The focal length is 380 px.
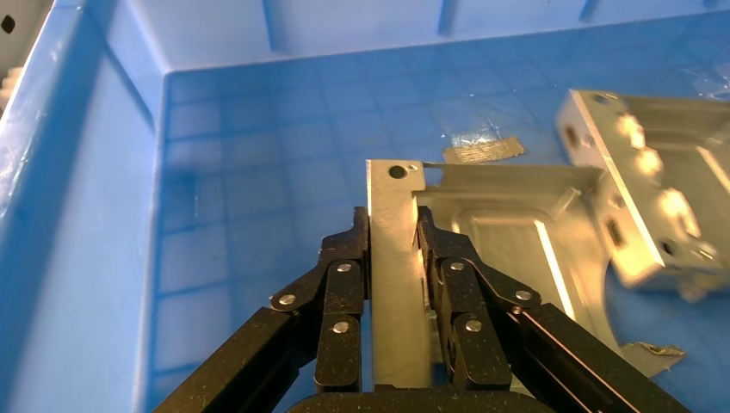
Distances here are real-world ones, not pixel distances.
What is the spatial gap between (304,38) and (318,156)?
0.116 meters

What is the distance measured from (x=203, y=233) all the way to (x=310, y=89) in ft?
0.479

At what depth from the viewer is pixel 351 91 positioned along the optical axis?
30.6 cm

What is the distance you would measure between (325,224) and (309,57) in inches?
6.76

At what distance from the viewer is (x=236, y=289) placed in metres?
0.213

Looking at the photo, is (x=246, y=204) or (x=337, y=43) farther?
(x=337, y=43)

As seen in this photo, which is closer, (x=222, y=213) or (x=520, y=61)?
(x=222, y=213)

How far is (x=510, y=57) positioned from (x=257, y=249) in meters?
0.279

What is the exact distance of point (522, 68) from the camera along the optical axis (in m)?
0.331

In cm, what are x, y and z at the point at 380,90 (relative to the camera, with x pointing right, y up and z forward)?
(1.2, 9.9, 30.7)

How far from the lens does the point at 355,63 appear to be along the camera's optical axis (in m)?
0.325

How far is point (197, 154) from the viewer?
10.46 inches

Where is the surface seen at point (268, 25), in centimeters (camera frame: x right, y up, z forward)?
(-7.8, 14.8, 29.6)

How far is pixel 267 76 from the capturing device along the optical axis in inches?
12.33

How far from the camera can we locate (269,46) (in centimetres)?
31.1

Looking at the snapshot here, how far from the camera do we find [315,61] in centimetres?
32.6

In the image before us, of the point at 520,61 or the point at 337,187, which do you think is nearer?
the point at 337,187

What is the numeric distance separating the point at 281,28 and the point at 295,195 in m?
0.149

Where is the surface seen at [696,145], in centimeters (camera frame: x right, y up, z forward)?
(22.6, 4.5, 25.4)

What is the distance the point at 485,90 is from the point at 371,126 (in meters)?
0.105

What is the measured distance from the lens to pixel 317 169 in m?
0.262
